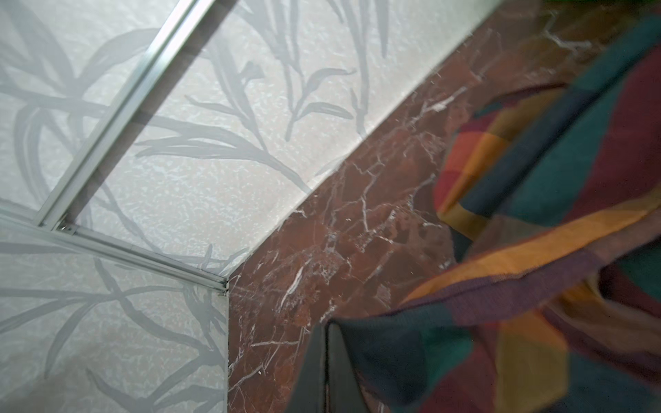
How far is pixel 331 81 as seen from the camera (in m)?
0.514

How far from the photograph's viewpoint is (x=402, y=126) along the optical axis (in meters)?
0.506

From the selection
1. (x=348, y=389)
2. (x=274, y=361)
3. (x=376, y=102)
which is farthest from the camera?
(x=376, y=102)

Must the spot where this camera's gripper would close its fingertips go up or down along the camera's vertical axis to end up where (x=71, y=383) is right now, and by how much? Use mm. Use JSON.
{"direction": "down", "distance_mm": 224}

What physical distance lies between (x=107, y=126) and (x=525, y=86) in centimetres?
70.2

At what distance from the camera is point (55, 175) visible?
447mm

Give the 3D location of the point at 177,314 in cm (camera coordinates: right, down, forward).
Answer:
(-38.1, 25.5, 58.4)

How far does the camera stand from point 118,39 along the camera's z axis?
1.231ft

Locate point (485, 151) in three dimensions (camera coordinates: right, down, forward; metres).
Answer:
(0.177, -0.057, 0.262)

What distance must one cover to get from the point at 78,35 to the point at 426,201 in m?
0.600

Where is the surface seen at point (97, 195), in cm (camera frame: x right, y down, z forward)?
(-48.9, -2.1, 48.9)

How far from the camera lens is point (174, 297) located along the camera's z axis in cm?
60.3

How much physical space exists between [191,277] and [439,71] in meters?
0.800

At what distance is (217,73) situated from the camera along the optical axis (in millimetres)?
443

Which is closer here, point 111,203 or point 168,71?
point 168,71

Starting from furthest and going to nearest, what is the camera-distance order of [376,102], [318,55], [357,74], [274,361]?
1. [376,102]
2. [357,74]
3. [318,55]
4. [274,361]

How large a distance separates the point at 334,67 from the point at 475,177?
14.96 inches

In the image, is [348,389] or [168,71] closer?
[348,389]

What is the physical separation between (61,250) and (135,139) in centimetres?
27.7

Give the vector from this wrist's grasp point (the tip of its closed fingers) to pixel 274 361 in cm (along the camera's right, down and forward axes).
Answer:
(-10.2, 22.3, 34.1)

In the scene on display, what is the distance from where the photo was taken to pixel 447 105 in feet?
1.486

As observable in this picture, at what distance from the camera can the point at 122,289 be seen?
20.71 inches

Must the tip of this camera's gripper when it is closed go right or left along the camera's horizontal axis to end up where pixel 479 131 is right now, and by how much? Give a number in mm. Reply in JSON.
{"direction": "right", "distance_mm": 180}

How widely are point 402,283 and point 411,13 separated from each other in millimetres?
511

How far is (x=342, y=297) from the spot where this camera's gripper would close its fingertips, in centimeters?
32.6

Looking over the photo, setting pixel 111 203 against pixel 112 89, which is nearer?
pixel 112 89

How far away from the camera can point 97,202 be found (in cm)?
49.6
